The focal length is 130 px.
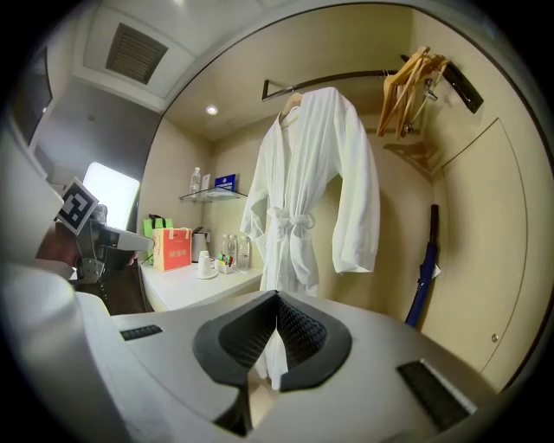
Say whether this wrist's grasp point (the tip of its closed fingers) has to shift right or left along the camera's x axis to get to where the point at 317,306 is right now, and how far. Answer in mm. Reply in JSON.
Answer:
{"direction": "right", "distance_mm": 34}

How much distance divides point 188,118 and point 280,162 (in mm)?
1040

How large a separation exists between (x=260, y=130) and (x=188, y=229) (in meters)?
0.91

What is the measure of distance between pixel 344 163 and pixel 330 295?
626 millimetres

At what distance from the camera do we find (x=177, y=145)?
0.87 m

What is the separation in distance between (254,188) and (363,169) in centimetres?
46.9

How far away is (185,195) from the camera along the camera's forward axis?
2.881 feet

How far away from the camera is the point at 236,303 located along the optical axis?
0.273 ft

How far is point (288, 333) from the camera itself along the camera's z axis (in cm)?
8.3

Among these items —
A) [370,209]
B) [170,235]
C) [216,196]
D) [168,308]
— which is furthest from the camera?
[216,196]

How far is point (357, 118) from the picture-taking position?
0.27 meters

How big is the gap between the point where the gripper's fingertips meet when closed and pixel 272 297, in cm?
1.2

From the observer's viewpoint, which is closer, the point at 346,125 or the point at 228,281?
the point at 346,125

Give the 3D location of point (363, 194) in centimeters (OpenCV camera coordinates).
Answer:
(20.7, -7.0, 28.0)

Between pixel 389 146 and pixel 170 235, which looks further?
pixel 170 235

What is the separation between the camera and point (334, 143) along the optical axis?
348mm

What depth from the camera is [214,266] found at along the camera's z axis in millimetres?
798

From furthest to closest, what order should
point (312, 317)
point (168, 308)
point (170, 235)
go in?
point (170, 235) → point (168, 308) → point (312, 317)

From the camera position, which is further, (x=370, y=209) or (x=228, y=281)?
(x=228, y=281)

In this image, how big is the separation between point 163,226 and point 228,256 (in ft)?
1.81

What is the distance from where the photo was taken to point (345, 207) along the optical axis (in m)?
0.32

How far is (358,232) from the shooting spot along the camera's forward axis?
28.6cm

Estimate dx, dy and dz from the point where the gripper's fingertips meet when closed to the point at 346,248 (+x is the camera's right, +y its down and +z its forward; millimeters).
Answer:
(184, 14, 207)

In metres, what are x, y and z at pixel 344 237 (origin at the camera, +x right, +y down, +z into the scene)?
(0.176, 0.039, 0.328)

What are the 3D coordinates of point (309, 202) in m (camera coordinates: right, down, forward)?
(0.100, -0.065, 0.410)

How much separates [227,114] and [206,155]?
18.69 inches

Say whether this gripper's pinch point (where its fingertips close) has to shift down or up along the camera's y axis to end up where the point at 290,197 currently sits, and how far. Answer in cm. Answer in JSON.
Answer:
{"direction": "up", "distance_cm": 14.3}
